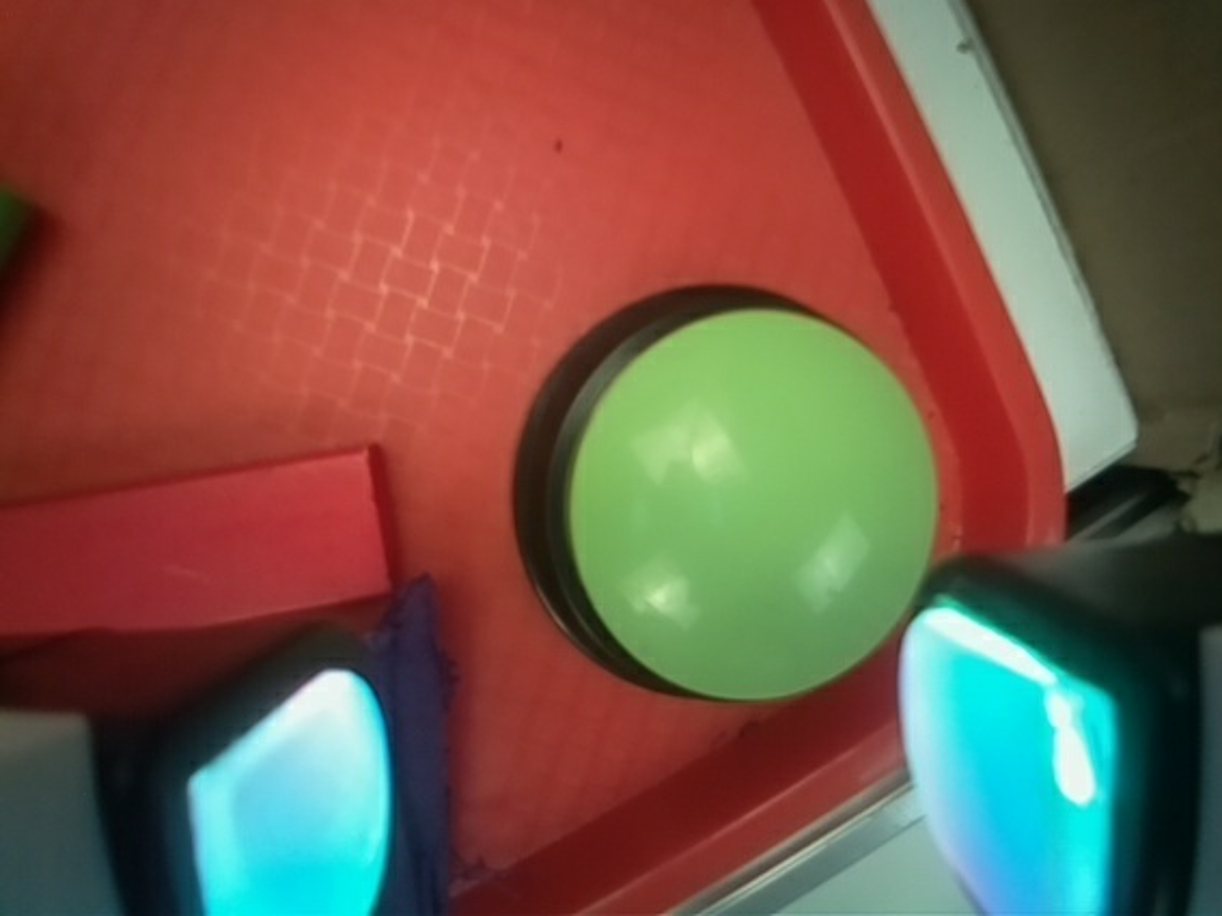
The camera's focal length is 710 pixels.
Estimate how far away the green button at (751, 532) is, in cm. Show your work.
Actual span ≈ 7.0 cm
Opposite edges: (751, 309), (751, 699)
Span in pixels = 699 - 309 = 390 px
Depth = focal length * actual span / span in pixels = 710 * 7.0 / 390 = 12.7 cm
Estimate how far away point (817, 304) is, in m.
0.165
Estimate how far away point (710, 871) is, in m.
0.144
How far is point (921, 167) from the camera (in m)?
0.154
